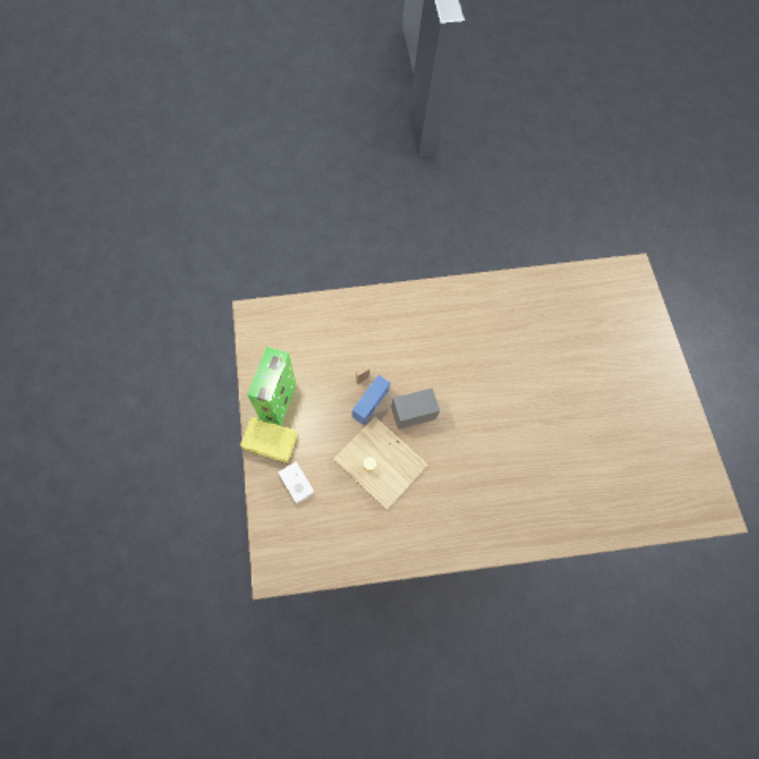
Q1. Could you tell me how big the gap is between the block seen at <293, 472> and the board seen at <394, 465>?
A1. 69 mm.

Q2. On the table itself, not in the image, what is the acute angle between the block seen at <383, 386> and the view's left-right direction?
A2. 56 deg.

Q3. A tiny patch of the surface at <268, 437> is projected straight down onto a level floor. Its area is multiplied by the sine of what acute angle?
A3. 90 deg.

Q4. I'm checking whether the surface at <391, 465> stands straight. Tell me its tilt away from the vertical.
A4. 90 deg.

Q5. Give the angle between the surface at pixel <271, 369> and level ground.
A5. 1 deg.

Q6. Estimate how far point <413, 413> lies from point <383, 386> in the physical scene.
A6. 86 mm.

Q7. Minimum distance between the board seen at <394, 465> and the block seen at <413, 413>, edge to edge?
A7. 15 mm.

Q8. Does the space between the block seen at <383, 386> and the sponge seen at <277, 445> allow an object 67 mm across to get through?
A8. Yep.

